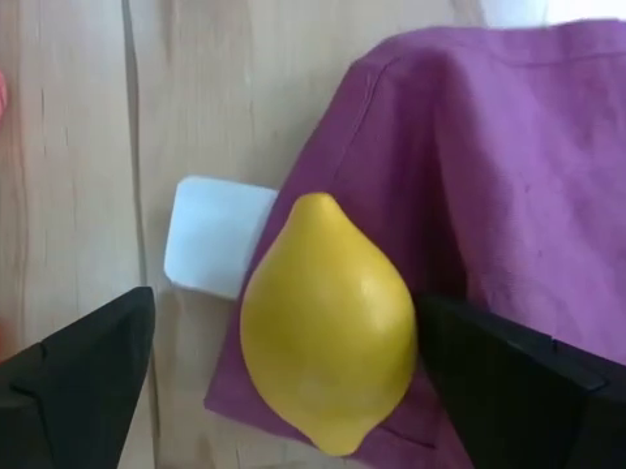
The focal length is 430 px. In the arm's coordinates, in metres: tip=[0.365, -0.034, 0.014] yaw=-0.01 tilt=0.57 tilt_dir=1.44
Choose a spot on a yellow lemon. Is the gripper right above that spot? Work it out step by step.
Yellow lemon: at (326, 323)
Going straight down, the gripper lands at: (298, 304)
Offset right in the picture ≈ 0.003 m
Offset up in the picture ≈ -0.004 m
Picture right, in the arm's axes = (cos(yaw), sin(yaw)) = (cos(-0.01), sin(-0.01)) = (1.000, -0.010)
Picture up, in the arm's axes = (-sin(yaw), cos(yaw)) = (0.010, 1.000)
Move = offset right × picture right + offset up × picture up = 0.003 × (1.000, -0.010) + (-0.004) × (0.010, 1.000) = (0.003, -0.004) m
Target = tip + move = (0.365, -0.034) + (0.003, -0.004) = (0.368, -0.038) m
Length of the move = √(0.003² + (-0.004)²) = 0.005 m
Lined up (within 0.02 m)? 0.005 < 0.02, so yes
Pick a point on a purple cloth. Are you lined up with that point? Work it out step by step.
Purple cloth: at (505, 170)
Going straight down, the gripper lands at: (298, 304)
Offset right in the picture ≈ 0.048 m
Offset up in the picture ≈ 0.031 m
Picture right, in the arm's axes = (cos(yaw), sin(yaw)) = (cos(-0.01), sin(-0.01)) = (1.000, -0.010)
Picture up, in the arm's axes = (-sin(yaw), cos(yaw)) = (0.010, 1.000)
Move = offset right × picture right + offset up × picture up = 0.048 × (1.000, -0.010) + 0.031 × (0.010, 1.000) = (0.048, 0.031) m
Target = tip + move = (0.365, -0.034) + (0.048, 0.031) = (0.413, -0.003) m
Length of the move = √(0.048² + 0.031²) = 0.057 m
Lined up (within 0.02 m)? 0.057 ≥ 0.02, so no
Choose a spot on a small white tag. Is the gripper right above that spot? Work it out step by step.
Small white tag: at (215, 240)
Going straight down, the gripper lands at: (298, 304)
Offset right in the picture ≈ -0.022 m
Offset up in the picture ≈ 0.020 m
Picture right, in the arm's axes = (cos(yaw), sin(yaw)) = (cos(-0.01), sin(-0.01)) = (1.000, -0.010)
Picture up, in the arm's axes = (-sin(yaw), cos(yaw)) = (0.010, 1.000)
Move = offset right × picture right + offset up × picture up = -0.022 × (1.000, -0.010) + 0.020 × (0.010, 1.000) = (-0.022, 0.020) m
Target = tip + move = (0.365, -0.034) + (-0.022, 0.020) = (0.343, -0.014) m
Length of the move = √((-0.022)² + 0.020²) = 0.030 m
Lined up (within 0.02 m)? 0.030 ≥ 0.02, so no
